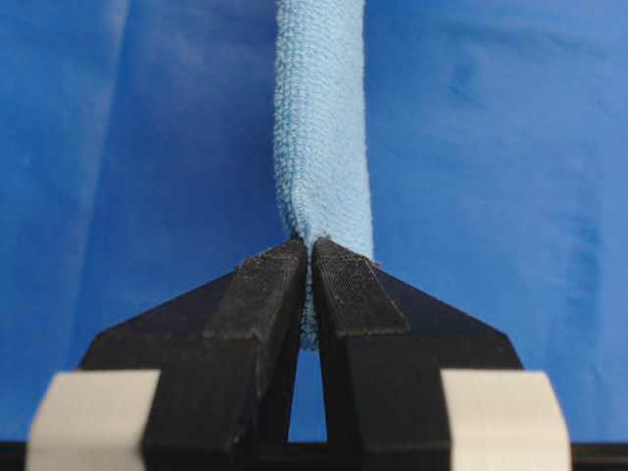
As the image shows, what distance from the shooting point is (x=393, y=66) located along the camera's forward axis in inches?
12.26

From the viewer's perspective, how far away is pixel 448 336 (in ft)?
0.302

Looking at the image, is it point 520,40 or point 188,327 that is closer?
point 188,327

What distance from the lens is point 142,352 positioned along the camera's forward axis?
88 mm

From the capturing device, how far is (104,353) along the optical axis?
8.5 cm

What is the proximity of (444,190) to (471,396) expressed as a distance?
23.9 cm

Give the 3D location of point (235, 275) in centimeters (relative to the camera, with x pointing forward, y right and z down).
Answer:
(12.5, -1.3, 0.9)

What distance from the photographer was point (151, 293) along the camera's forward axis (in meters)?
0.297

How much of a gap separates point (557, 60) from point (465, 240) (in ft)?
0.341

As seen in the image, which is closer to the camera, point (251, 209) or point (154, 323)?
point (154, 323)

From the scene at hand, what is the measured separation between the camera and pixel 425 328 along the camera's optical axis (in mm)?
96

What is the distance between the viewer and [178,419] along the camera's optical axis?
0.073 metres

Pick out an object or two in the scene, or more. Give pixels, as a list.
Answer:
- towel [322,118]

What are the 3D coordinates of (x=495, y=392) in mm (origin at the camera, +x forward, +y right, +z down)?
(75, 23, 19)

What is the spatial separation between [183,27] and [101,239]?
11.7cm

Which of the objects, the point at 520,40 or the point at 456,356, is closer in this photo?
the point at 456,356

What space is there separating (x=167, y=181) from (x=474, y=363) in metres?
0.244

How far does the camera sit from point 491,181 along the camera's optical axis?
1.006 ft
